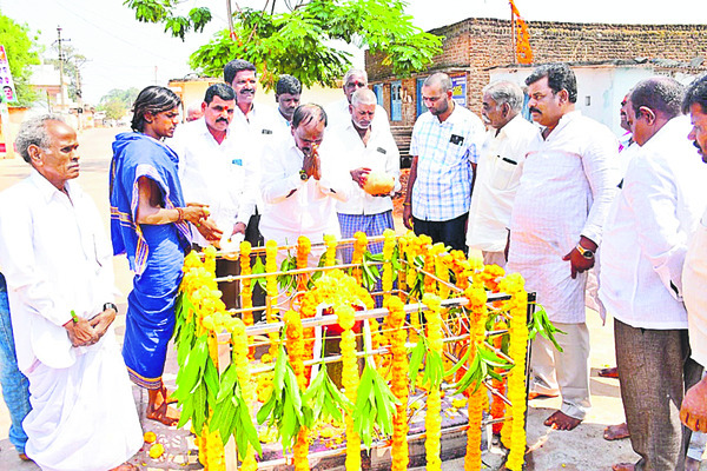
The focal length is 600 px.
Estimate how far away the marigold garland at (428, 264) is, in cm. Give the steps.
Edge pixels: (426, 236), (430, 292)
Actual size ≈ 34.2 cm
Apparent size = √((430 − 426)² + (292 − 236)²) = 56 px
Depth = focal length × actual size / apparent size = 600 × 34.2 / 56 = 366.4 cm
